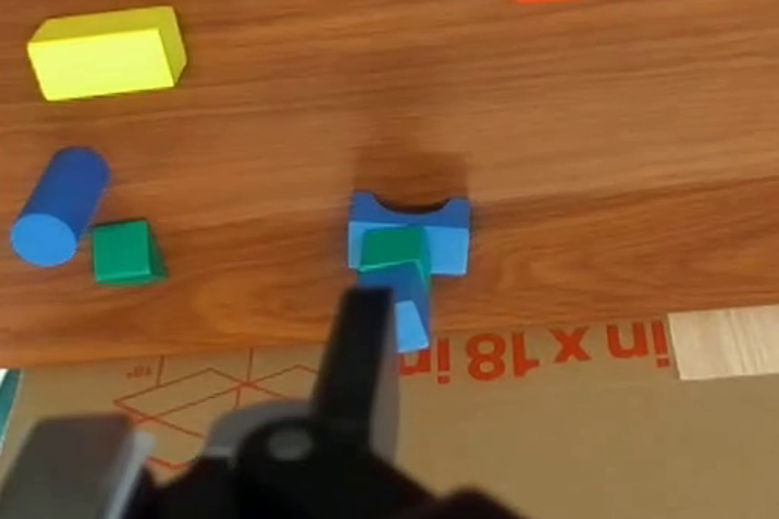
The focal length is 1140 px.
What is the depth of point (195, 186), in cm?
58.2
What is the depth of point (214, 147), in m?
0.569
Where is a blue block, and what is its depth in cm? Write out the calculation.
Position in the image: (65, 199)
Edge pixels: (31, 262), (92, 151)
Apparent size = sqrt((92 - 31)^2 + (262 - 151)^2) = 127 px
Real size ≈ 6.3 cm
Depth = focal length * real size / apparent size = 1140 * 6.3 / 127 = 56.6 cm
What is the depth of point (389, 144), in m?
0.569
